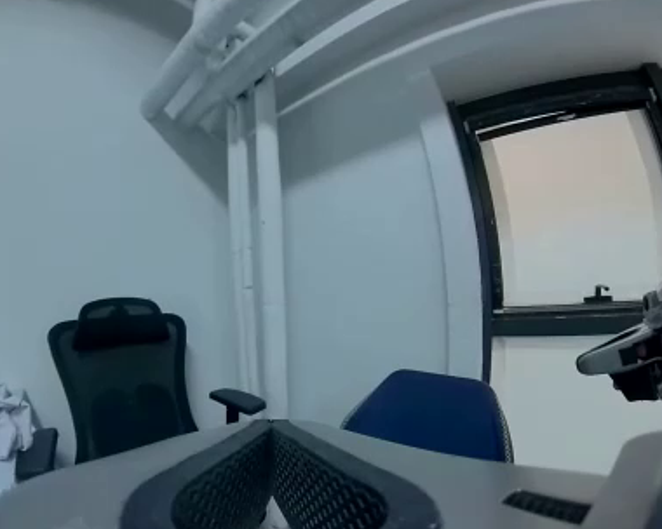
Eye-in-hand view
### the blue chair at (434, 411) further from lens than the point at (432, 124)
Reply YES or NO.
NO.

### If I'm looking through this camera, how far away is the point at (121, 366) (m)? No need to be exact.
0.67 m.

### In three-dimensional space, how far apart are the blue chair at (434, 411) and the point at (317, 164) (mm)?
964 mm.

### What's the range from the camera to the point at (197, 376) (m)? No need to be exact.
1.04 m.

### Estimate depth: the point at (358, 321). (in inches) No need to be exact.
38 in.

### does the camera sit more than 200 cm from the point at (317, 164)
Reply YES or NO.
NO.

